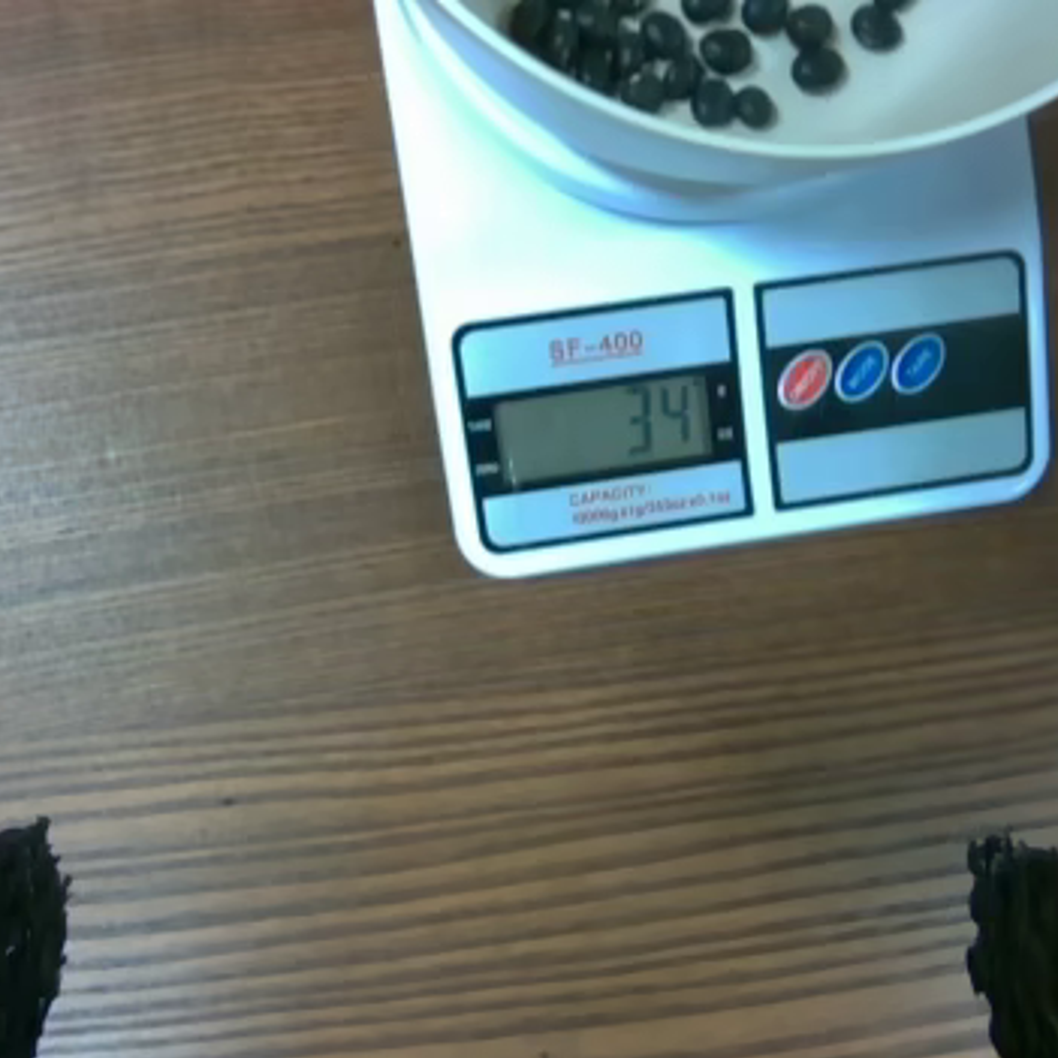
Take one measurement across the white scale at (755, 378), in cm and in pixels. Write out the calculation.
Physical span ≈ 15.0 cm
Edges: (420, 293), (1035, 201)
Span in the image = sqrt((1035 - 420)^2 + (293 - 201)^2) = 622 px
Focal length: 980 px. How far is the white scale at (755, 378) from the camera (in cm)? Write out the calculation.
Depth = focal length * physical span / span in the image = 980 * 15.0 / 622 = 23.6 cm
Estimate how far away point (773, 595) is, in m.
0.262
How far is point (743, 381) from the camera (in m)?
0.237
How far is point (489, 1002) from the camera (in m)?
0.264
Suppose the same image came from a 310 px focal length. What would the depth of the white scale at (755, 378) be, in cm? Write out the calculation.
Depth = focal length * physical span / span in the image = 310 * 15.0 / 622 = 7.5 cm
